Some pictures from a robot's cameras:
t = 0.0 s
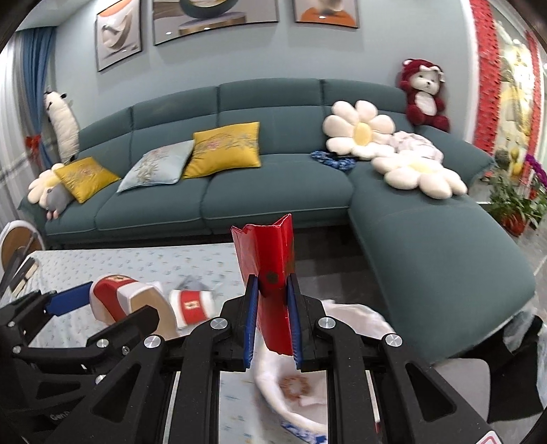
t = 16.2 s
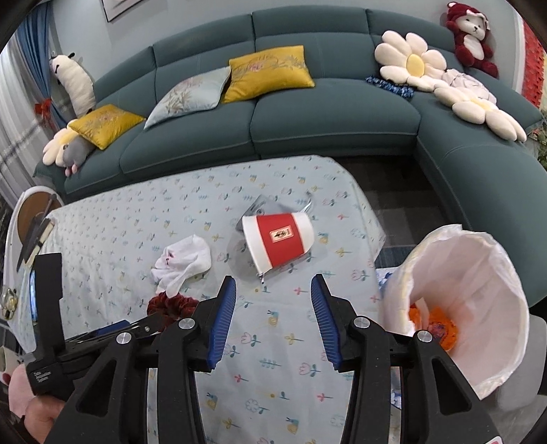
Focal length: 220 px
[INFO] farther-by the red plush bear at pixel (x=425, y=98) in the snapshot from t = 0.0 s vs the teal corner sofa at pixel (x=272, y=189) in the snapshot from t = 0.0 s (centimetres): 21.8
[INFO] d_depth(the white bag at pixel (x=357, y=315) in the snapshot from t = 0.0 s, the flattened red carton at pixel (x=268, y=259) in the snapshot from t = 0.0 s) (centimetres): 26.4
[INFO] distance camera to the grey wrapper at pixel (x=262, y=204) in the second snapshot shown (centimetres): 35.7
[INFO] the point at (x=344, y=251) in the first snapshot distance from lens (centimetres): 115.4
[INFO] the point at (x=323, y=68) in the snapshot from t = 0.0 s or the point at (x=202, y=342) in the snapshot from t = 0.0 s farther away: point at (x=323, y=68) in the snapshot from t = 0.0 s
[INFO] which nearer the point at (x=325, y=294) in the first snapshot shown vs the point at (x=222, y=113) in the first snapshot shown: point at (x=325, y=294) in the first snapshot shown
